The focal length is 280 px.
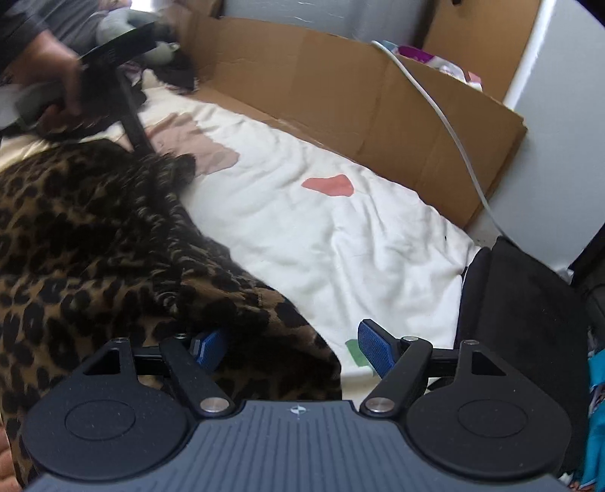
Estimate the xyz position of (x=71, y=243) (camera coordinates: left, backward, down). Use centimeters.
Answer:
(19.9, -18.5, -1.3)

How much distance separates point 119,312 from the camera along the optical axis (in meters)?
0.156

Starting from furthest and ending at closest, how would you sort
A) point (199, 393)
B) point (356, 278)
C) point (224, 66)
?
point (224, 66) → point (356, 278) → point (199, 393)

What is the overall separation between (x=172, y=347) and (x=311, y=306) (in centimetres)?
16.1

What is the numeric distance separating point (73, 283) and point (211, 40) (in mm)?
739

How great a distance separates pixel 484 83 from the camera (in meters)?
0.481

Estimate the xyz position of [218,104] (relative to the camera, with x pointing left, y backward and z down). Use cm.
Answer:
(19.2, -57.1, -35.8)

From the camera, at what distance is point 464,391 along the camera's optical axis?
5.6cm

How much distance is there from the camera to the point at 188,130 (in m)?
0.401

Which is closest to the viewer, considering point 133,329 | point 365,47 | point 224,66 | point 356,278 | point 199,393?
point 199,393

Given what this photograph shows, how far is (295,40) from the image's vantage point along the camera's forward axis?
0.444 m

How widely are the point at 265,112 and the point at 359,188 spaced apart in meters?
0.338

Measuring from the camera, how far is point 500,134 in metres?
0.290

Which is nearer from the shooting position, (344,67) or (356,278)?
(356,278)

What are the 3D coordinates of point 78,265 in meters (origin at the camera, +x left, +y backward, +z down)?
(0.191, -0.188, 0.007)

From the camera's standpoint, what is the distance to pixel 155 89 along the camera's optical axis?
49.6 centimetres

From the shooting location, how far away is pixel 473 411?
0.157 ft

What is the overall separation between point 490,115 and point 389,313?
0.308 metres

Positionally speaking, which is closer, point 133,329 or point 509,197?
point 133,329

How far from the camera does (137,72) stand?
42.1cm

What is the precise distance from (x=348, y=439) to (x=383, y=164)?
0.467 metres

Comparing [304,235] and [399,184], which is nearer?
[304,235]

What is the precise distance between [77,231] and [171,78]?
58.0cm
